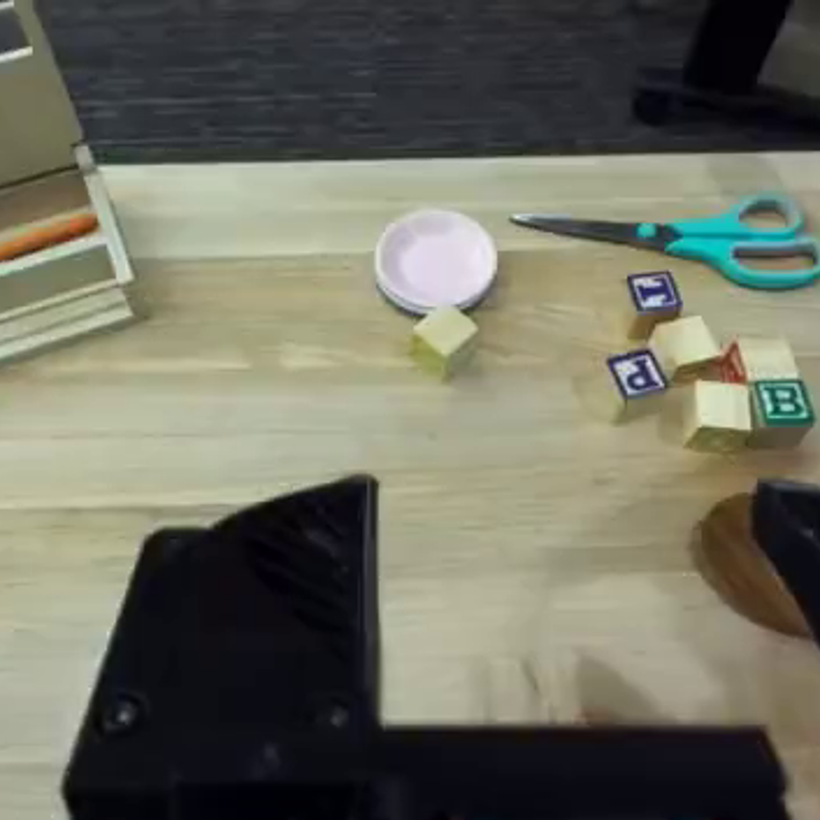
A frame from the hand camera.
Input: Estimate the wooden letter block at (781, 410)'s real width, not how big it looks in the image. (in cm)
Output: 3 cm
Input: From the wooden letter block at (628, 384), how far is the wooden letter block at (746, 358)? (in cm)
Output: 7 cm
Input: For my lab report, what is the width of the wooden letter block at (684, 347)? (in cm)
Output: 4 cm
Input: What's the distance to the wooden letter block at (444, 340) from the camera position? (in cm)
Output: 51 cm
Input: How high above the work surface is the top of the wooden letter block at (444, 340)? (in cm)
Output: 3 cm
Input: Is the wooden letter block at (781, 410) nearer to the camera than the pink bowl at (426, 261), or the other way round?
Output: the wooden letter block
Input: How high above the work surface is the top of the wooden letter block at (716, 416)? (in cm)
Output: 3 cm
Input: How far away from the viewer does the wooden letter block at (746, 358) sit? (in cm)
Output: 50 cm
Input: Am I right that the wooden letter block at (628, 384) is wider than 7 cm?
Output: nope
